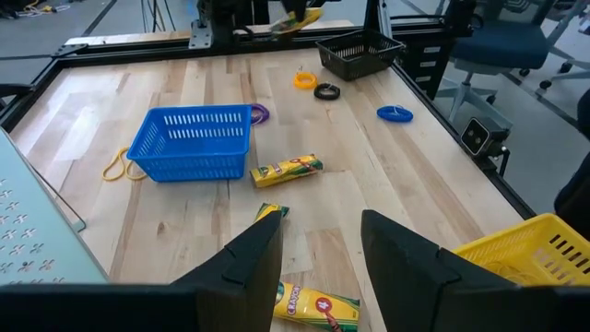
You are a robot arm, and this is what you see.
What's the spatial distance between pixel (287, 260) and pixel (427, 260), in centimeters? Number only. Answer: 27.9
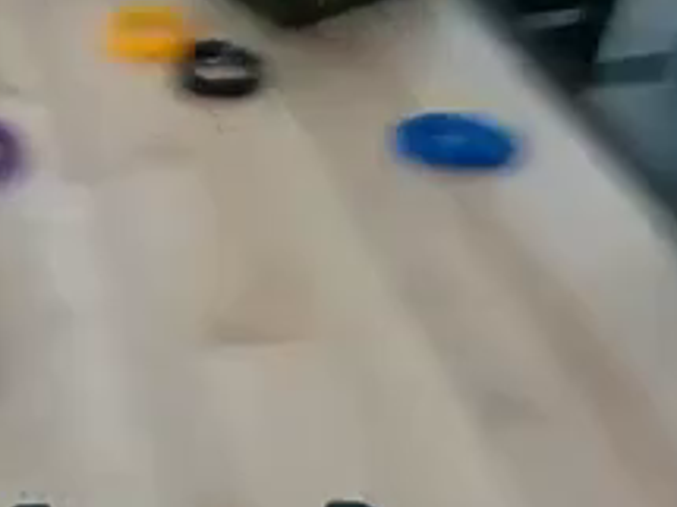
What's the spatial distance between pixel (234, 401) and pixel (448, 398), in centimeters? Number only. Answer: 8.4
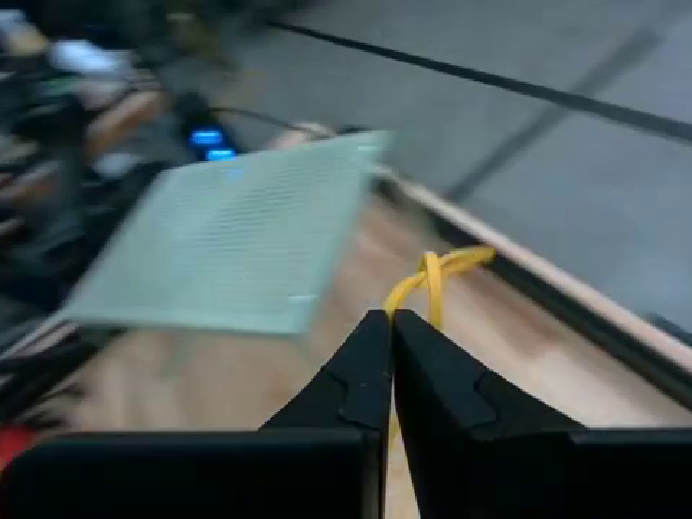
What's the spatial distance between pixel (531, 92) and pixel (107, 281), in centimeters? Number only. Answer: 198.3
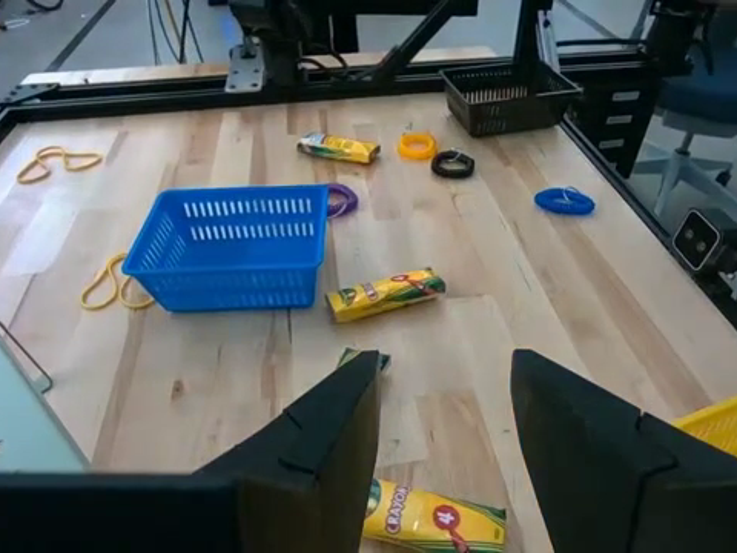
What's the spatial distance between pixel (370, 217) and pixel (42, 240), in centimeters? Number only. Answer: 32.5
